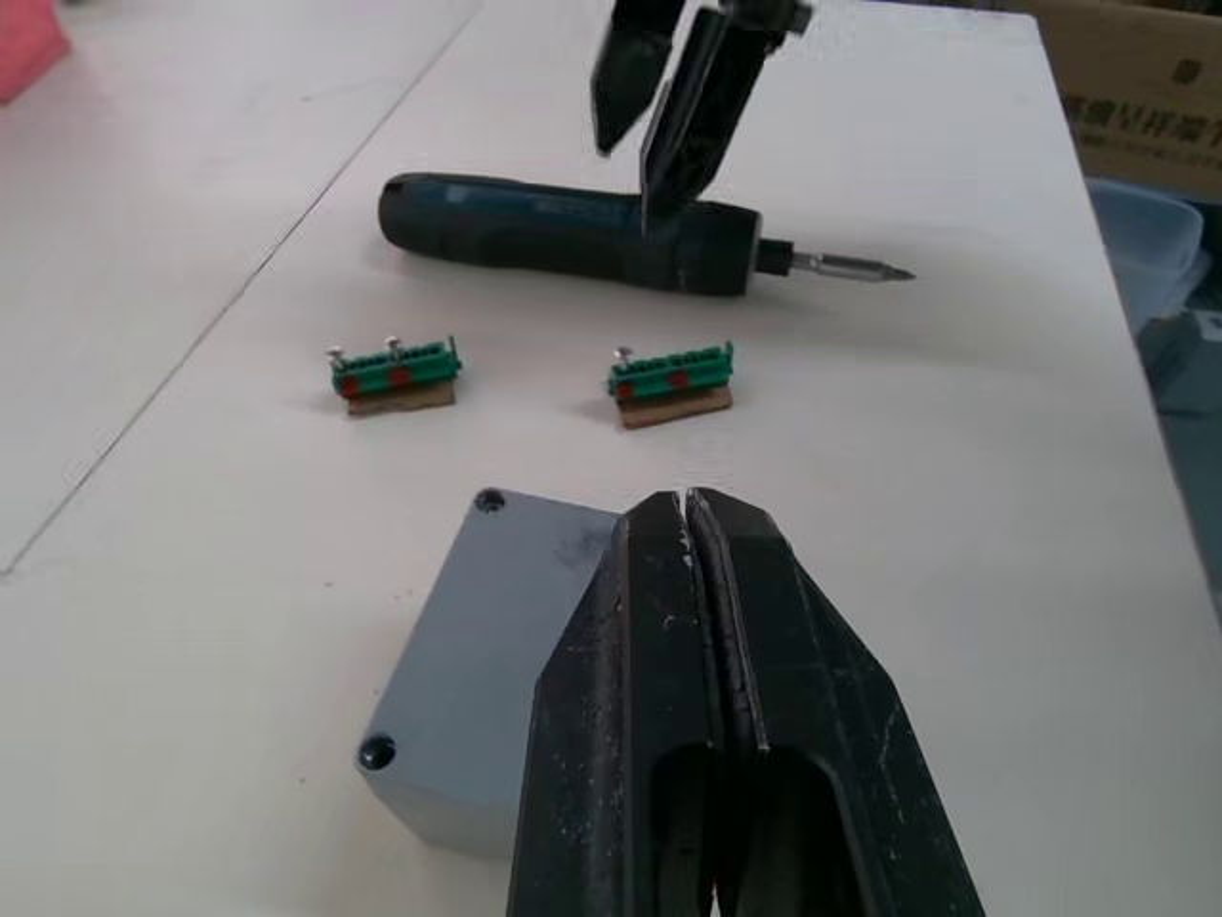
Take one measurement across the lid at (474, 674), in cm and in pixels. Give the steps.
Physical span ≈ 8.5 cm
Edges: (423, 837), (532, 496)
Span in the image = √((532 - 423)² + (837 - 496)²) = 358 px
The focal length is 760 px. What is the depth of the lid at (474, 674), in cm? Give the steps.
Distance from the camera = focal length · physical span / span in the image = 760 · 8.5 / 358 = 18.0 cm
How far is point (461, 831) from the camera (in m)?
0.169
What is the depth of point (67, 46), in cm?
48.2
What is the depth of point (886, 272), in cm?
34.6
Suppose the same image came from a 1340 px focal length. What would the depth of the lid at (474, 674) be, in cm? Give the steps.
Distance from the camera = focal length · physical span / span in the image = 1340 · 8.5 / 358 = 31.8 cm
